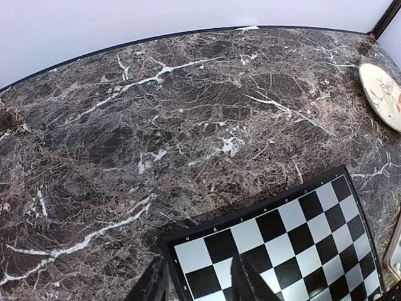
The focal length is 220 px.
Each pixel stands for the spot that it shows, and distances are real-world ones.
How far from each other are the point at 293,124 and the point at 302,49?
21.6 centimetres

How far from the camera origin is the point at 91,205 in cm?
23.9

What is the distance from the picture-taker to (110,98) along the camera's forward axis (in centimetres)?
30.2

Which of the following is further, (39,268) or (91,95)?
(91,95)

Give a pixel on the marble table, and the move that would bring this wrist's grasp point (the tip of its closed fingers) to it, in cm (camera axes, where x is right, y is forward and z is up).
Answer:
(156, 126), offset (-5.4, 19.7, 8.9)

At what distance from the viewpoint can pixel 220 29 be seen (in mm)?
393

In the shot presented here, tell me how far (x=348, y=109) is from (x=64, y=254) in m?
0.520

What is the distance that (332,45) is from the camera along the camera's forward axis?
0.421 meters

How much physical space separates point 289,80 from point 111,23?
336 millimetres

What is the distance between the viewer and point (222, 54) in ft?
1.171

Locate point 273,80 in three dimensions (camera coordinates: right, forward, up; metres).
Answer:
(0.134, 0.341, 0.122)

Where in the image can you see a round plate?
(382, 94)

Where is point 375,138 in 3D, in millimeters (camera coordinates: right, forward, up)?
(353, 317, 24)

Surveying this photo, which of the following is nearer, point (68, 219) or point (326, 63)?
point (68, 219)

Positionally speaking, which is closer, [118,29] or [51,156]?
[51,156]

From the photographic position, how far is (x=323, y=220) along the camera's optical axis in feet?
0.769

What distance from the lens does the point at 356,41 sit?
0.458m

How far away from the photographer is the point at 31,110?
28.6 centimetres

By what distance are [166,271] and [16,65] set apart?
1.483ft
